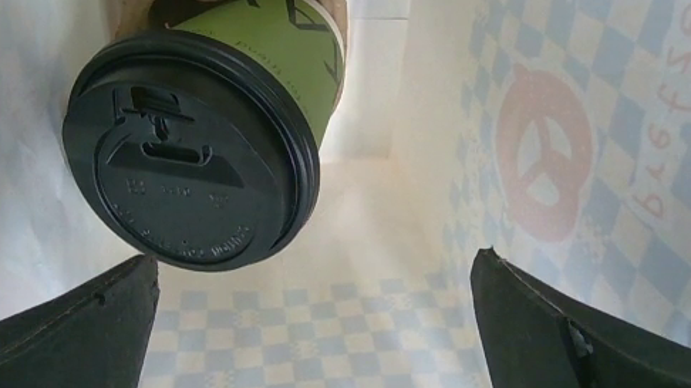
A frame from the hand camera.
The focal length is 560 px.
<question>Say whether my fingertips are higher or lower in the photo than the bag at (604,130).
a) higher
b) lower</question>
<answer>b</answer>
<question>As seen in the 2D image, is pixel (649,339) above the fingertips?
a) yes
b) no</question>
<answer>b</answer>
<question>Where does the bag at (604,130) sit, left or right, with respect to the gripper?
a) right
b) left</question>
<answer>a</answer>
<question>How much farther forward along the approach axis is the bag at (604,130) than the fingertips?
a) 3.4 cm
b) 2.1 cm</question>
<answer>b</answer>
